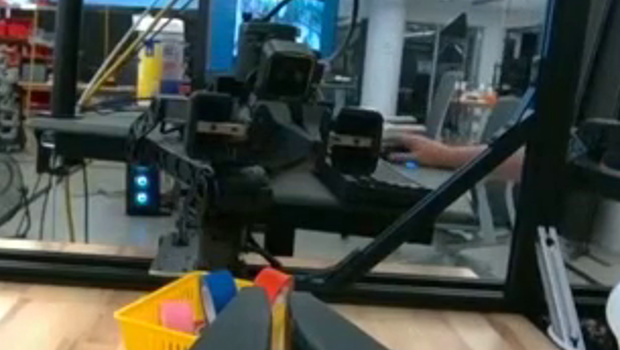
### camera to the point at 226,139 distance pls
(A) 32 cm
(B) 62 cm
B

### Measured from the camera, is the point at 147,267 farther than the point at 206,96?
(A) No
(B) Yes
B

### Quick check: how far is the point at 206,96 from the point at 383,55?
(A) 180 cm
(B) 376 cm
B

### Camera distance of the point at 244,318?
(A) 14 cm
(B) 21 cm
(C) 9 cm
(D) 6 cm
C

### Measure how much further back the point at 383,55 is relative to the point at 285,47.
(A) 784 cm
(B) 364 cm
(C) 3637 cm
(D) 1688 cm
B

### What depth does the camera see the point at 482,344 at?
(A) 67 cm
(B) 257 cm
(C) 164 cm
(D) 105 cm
A

